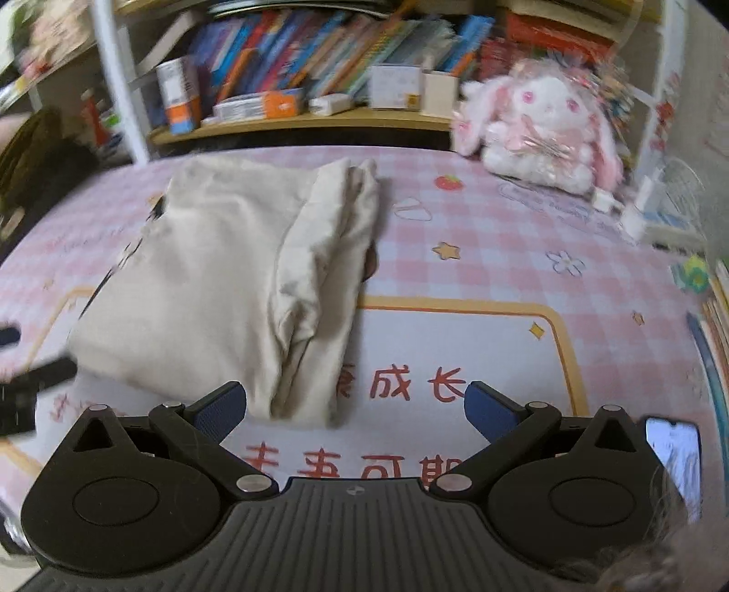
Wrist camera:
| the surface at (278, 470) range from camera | 18 centimeters |
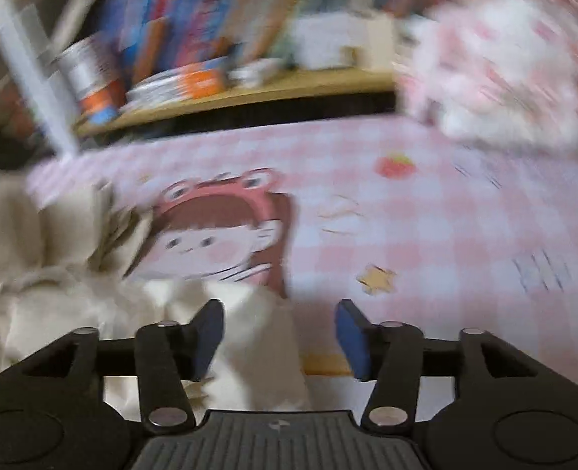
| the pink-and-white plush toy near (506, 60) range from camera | 27 centimeters |
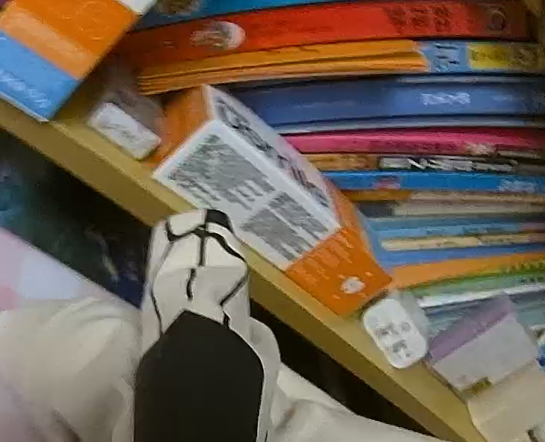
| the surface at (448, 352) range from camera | 40 centimeters |
